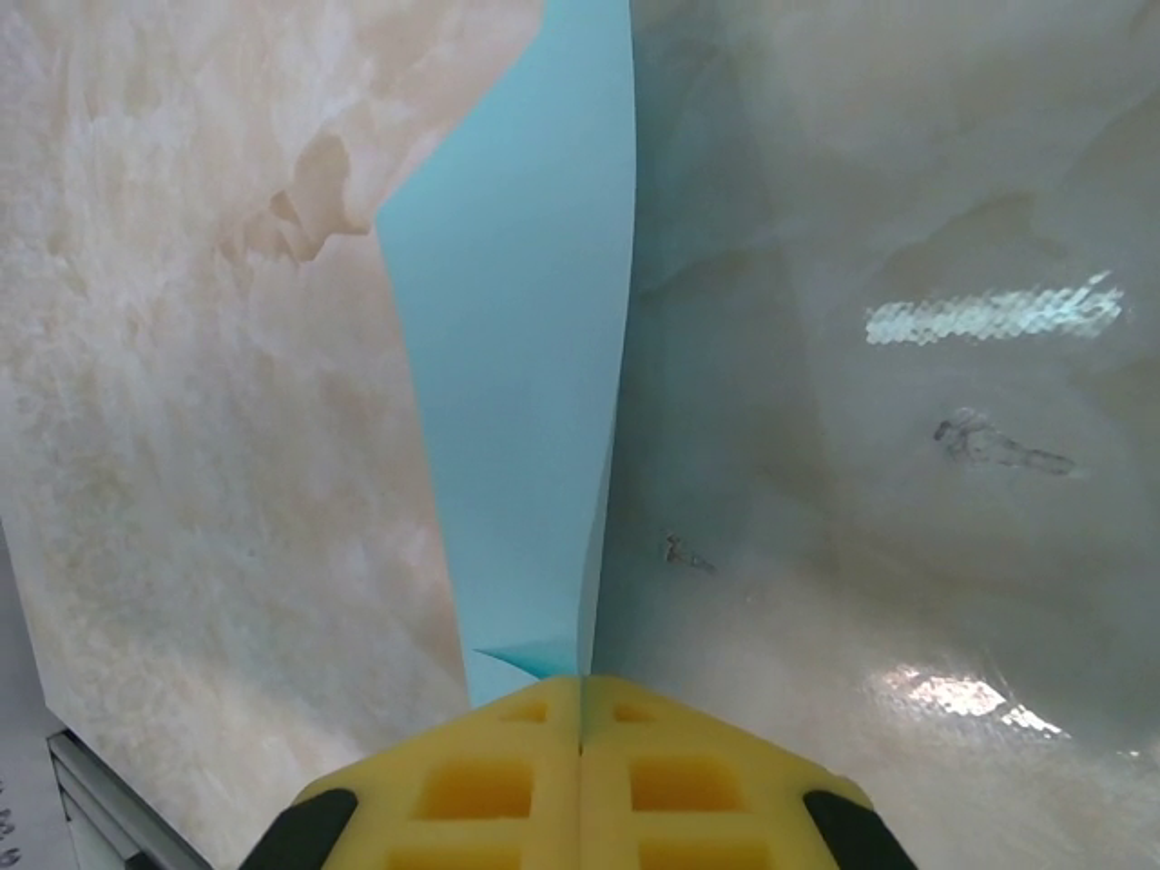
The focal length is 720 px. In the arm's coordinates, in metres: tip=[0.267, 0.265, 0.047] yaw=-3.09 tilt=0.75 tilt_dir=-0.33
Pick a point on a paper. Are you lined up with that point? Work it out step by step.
Paper: pixel (504, 240)
Where the gripper would land if lowered vertically: (728, 617)
Gap right in the image ~ -0.044 m
Gap up in the image ~ 0.063 m
Image right, in the arm's axes = (cos(yaw), sin(yaw)) = (cos(-3.09), sin(-3.09)) = (-0.999, -0.052)
Image up, in the arm's axes = (-sin(yaw), cos(yaw)) = (0.052, -0.999)
Move = gap right * image right + gap up * image up = -0.044 * (-0.999, -0.052) + 0.063 * (0.052, -0.999) = (0.047, -0.061) m
Goal = tip + move = (0.267, 0.265) + (0.047, -0.061) = (0.314, 0.204) m
Length of the move = sqrt(0.047**2 + (-0.061)**2) = 0.077 m
Lined up (within 0.02 m)? 0.077 >= 0.02, so no
